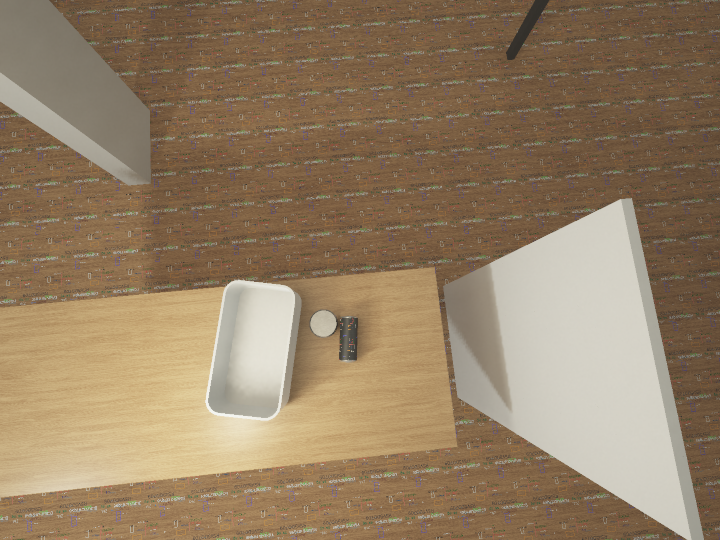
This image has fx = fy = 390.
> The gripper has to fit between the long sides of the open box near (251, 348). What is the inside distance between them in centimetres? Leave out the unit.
18.4
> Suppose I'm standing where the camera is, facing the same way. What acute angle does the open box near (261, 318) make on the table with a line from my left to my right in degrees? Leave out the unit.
84
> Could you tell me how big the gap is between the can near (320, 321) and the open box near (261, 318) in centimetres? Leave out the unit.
3.4
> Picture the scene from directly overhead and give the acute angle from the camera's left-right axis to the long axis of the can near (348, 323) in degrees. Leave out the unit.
88
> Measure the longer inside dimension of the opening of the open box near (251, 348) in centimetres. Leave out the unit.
34.4
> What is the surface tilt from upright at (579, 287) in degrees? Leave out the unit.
0
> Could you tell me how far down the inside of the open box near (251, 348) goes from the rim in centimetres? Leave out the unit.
13.5
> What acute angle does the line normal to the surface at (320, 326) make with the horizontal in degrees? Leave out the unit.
90
